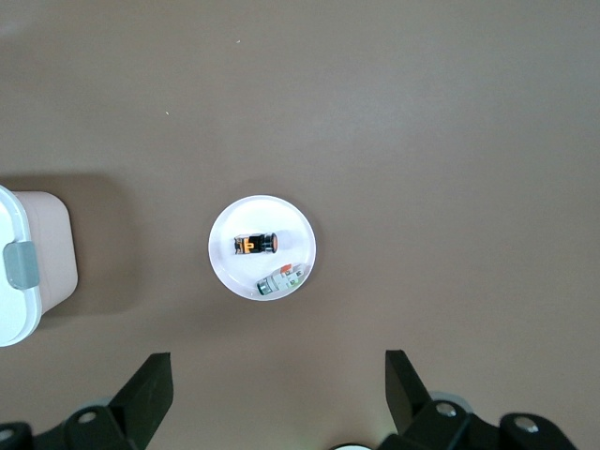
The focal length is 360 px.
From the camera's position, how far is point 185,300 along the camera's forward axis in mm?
658

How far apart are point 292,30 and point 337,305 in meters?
0.474

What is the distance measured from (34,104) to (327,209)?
532mm

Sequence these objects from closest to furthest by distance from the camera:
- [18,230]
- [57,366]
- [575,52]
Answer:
1. [18,230]
2. [575,52]
3. [57,366]

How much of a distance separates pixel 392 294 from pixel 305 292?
15.6 cm

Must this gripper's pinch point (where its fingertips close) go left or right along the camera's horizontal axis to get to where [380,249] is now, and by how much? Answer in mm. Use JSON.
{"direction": "right", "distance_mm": 148}

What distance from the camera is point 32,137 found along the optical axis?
0.620 meters

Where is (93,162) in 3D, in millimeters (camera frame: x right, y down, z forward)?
(-363, -111, 625)

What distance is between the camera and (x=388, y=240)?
0.637m

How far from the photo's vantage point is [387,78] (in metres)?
0.600

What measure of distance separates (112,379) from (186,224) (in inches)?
13.15

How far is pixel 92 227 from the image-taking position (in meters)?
0.641

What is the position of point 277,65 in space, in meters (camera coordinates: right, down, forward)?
(-0.040, -0.268, 0.599)

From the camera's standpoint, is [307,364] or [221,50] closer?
[221,50]

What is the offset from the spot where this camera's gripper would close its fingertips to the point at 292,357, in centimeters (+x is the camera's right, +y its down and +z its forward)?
(-0.8, 18.3, 50.6)

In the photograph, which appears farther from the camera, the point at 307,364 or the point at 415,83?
the point at 307,364

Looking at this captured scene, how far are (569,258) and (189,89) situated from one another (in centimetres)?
72.2

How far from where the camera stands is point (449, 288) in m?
0.647

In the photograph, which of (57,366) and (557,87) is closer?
(557,87)

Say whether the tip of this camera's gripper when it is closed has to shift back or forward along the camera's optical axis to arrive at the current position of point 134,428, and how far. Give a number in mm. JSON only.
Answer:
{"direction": "back", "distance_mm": 47}

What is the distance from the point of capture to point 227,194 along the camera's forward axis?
0.630 metres

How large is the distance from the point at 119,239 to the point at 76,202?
0.099 metres

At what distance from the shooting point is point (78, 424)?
0.330 ft

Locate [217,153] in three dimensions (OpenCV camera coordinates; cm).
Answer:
(-14.4, -12.5, 62.0)

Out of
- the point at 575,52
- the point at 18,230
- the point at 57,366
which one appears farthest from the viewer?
the point at 57,366

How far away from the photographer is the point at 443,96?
0.602 meters

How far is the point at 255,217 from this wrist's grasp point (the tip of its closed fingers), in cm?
47.5
